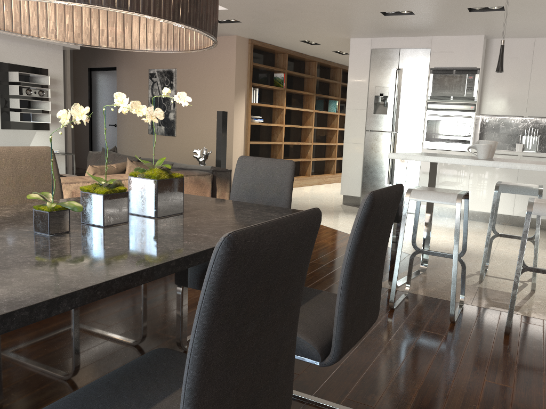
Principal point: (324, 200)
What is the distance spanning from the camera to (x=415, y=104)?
21.9ft

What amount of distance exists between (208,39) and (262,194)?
109 cm

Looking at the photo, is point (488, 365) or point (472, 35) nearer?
point (488, 365)

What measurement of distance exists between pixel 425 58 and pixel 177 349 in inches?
221

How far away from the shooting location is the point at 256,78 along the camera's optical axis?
8.12 meters

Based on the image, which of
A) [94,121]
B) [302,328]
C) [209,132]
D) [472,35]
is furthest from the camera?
[94,121]

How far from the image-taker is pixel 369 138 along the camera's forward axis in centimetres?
702

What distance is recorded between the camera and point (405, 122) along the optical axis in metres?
6.76

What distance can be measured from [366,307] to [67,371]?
102cm

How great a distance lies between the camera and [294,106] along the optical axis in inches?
358

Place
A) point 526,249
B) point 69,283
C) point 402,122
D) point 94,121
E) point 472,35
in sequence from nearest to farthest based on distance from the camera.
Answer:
point 69,283 < point 526,249 < point 472,35 < point 402,122 < point 94,121

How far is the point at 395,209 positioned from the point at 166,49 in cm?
112

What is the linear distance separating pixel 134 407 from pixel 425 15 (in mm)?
5279

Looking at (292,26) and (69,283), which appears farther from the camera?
(292,26)

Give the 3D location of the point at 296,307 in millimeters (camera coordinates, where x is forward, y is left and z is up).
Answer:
(1087, 66, -249)

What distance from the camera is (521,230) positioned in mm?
6044

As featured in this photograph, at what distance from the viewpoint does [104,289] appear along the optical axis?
109 centimetres

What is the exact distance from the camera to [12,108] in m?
6.57

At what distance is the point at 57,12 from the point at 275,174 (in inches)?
53.6

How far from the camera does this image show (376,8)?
5.19m

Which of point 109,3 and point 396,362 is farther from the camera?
point 396,362

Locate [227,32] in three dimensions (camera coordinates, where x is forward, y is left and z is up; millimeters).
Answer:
(7070, 1454, 2530)

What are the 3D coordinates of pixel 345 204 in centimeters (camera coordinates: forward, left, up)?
(733, -33, -7)
